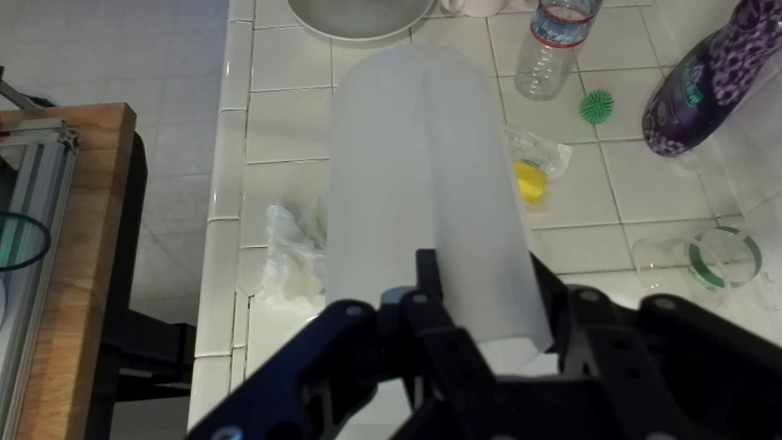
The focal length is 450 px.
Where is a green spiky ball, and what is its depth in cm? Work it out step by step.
Position in the image: (595, 107)
Edges: (584, 96), (609, 117)
Size in pixels = sqrt((609 - 584)^2 + (117 - 96)^2) = 33 px
Real size: about 4.0 cm
Depth = focal length * real size / size in pixels = 450 * 4.0 / 33 = 54.5 cm
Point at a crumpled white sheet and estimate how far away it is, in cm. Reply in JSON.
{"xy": [290, 263], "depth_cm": 47.1}
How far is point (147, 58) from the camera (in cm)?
190.5
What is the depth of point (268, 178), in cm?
54.2
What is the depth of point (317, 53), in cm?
61.1
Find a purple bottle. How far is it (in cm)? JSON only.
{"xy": [690, 97], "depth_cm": 46.9}
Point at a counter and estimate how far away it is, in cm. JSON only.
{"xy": [288, 122], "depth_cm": 57.0}
